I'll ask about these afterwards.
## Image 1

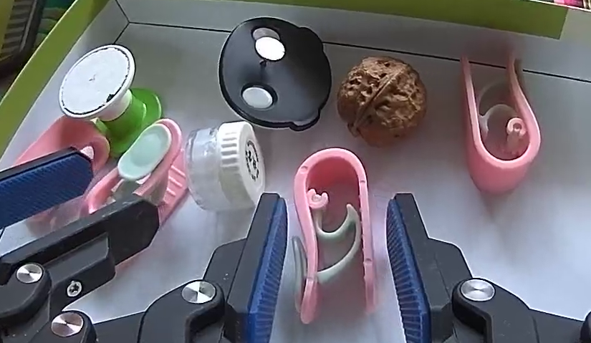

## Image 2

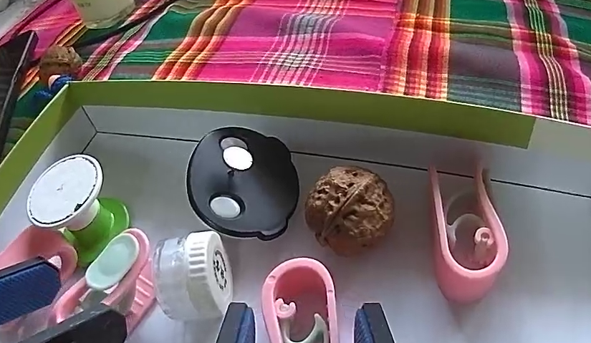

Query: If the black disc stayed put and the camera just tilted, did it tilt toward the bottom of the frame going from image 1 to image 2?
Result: no
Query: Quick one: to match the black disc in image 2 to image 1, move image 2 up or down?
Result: up
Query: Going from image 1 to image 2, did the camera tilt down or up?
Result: up
